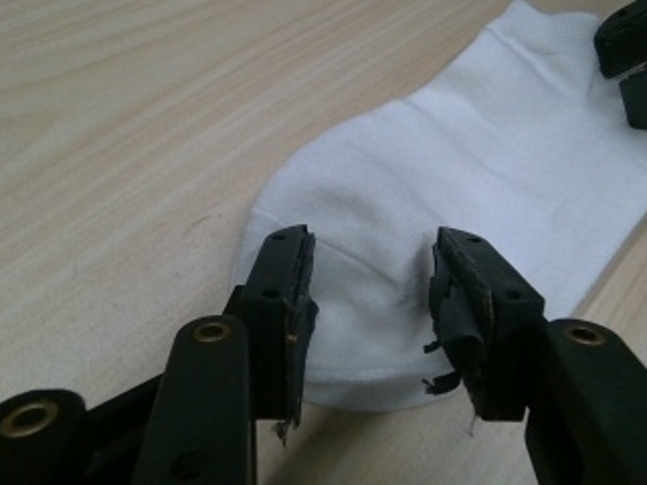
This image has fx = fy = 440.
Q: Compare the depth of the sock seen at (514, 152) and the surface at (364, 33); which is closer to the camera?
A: The sock seen at (514, 152).
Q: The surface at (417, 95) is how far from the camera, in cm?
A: Roughly 14.2 cm.
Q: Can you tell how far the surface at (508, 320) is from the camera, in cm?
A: Roughly 6.9 cm.
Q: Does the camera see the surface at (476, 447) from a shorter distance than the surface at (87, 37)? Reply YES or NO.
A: YES.
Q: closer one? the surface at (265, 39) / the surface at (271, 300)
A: The surface at (271, 300).
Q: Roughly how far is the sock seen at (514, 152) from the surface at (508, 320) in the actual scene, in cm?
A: Roughly 8.3 cm.
